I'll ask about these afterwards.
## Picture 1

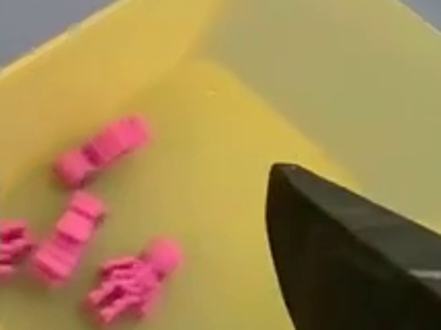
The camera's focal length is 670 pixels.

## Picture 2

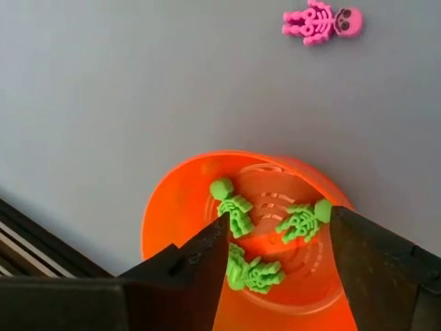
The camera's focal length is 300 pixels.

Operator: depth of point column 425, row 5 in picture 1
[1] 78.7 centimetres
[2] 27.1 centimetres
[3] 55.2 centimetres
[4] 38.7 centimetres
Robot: 4
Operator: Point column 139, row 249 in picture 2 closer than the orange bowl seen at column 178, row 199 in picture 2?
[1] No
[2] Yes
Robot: 1
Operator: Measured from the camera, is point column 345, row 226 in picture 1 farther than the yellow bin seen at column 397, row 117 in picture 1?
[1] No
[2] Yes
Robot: 1
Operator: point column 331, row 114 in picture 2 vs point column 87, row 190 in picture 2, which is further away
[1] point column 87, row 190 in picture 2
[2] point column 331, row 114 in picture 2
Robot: 1
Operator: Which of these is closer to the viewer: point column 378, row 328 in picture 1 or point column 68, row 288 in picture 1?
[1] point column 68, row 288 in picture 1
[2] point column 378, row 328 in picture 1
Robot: 2
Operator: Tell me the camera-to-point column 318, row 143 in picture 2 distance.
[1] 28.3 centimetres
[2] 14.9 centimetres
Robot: 2
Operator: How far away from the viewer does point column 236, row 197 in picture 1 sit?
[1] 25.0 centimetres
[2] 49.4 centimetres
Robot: 1
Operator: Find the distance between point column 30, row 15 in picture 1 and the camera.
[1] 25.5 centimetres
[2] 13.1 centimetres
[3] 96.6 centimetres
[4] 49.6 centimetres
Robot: 1
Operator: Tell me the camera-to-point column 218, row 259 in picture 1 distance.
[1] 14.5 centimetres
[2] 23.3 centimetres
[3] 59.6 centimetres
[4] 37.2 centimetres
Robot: 2
